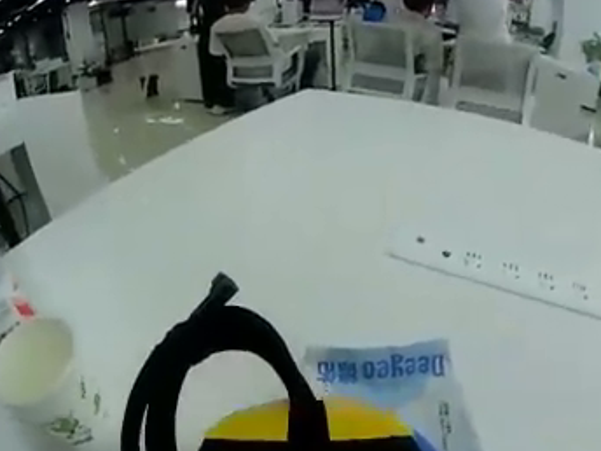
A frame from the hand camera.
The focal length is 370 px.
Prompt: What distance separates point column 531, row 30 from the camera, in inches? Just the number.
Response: 148.6

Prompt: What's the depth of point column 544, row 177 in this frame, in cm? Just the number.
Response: 50.7

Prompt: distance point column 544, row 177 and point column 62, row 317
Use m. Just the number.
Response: 0.692

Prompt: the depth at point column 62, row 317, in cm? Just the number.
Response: 31.1

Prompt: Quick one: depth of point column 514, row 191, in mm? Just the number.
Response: 471

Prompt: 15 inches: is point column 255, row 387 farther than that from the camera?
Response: No.

